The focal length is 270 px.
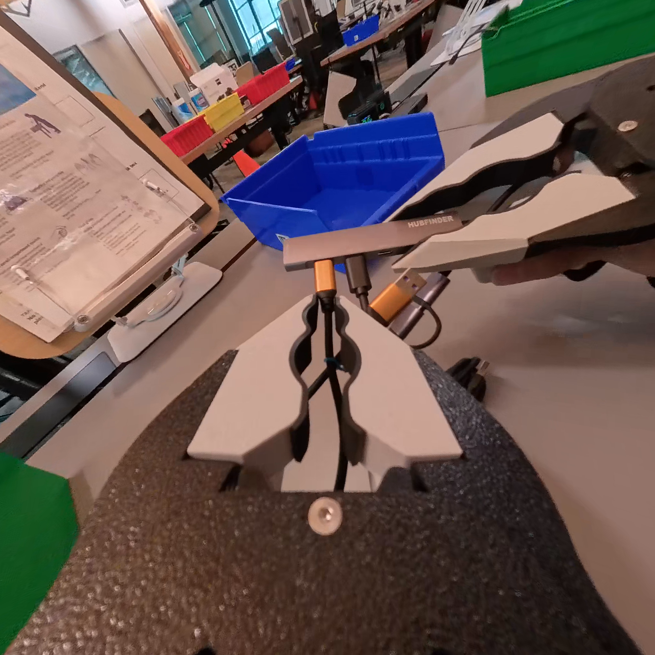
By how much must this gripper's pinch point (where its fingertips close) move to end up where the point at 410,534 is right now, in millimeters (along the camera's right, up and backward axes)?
(14, -50, 105)

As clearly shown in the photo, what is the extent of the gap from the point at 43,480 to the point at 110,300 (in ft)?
0.684

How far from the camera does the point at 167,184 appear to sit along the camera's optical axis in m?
0.420

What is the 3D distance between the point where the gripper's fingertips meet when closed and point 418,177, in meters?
0.293

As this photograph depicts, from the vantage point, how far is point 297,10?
2.656 meters

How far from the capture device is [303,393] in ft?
0.261

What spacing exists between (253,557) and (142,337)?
531 mm

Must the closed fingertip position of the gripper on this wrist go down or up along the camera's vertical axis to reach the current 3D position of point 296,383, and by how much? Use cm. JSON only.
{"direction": "down", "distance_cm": 3.1}

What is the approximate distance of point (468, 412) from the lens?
0.245ft

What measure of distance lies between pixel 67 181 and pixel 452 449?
1.716 feet

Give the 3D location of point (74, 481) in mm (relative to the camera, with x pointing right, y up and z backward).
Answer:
(-296, -180, -322)

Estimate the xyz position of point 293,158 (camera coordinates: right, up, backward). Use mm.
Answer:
(-66, 324, -527)

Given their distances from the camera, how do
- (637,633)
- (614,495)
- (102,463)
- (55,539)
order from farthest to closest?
(102,463)
(55,539)
(614,495)
(637,633)

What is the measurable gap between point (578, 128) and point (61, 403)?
672 mm

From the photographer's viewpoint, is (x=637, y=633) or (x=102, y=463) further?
(x=102, y=463)

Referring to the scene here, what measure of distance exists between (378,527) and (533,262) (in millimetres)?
164

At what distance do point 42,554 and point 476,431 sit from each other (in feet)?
1.120

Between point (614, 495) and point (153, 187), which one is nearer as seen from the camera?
point (614, 495)

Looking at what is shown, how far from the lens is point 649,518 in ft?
0.468

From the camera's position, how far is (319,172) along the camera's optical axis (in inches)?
21.97

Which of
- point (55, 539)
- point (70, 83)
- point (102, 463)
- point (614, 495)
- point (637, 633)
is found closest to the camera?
point (637, 633)

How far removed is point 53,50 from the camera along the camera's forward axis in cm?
495.5

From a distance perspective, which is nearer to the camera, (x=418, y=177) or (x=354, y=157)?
(x=418, y=177)

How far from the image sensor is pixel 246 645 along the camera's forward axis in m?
0.037

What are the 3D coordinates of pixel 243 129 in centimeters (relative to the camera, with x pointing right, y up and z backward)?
(-57.2, 135.0, -187.0)

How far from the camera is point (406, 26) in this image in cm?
262.8

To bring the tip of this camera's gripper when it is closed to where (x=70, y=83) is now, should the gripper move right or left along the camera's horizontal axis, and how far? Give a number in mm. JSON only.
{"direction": "left", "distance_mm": 350}
